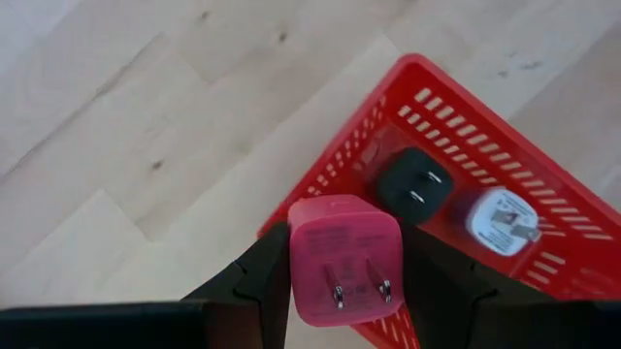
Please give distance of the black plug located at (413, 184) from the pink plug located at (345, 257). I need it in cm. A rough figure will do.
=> 9 cm
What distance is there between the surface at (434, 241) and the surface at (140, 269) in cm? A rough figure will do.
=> 19 cm
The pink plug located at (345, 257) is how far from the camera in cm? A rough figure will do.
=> 9 cm
